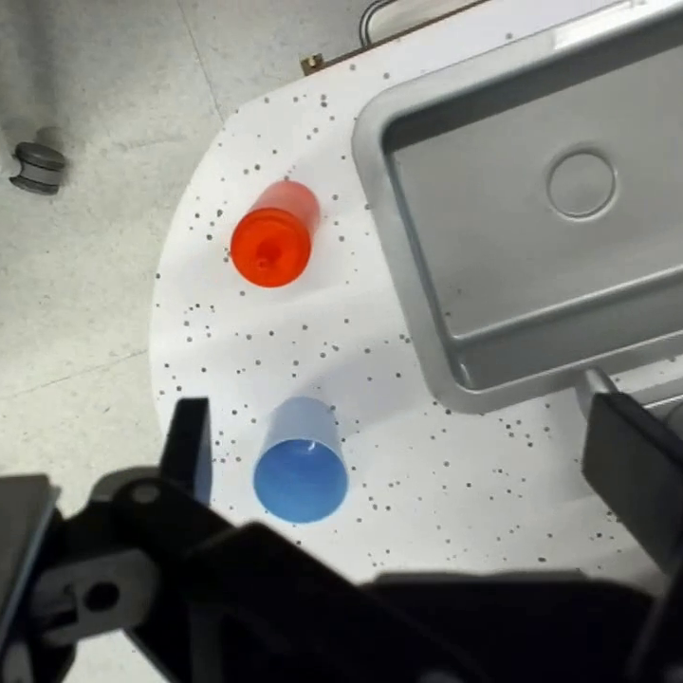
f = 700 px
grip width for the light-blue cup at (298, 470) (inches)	1.6
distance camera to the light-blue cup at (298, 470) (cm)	34.1
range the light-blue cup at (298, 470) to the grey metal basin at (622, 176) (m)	0.265
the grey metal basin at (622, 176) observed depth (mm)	417
